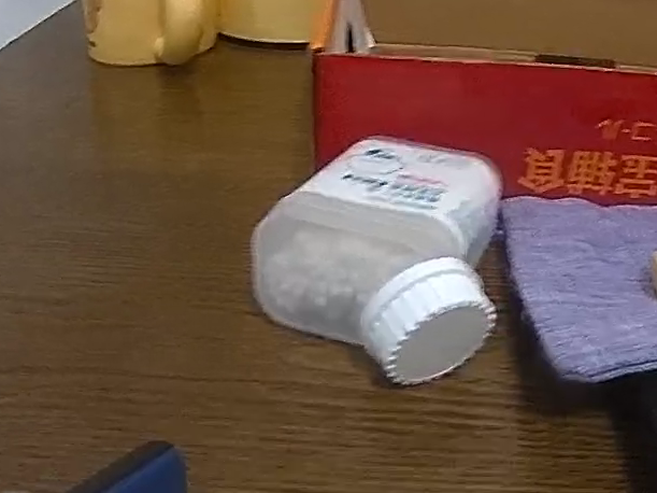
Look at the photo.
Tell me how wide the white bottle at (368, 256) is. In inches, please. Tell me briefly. The white bottle at (368, 256): about 2.8 inches.
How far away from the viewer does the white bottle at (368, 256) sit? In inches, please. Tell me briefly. 9.8 inches, roughly.
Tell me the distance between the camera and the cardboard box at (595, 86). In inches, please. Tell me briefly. Looks like 12.6 inches.
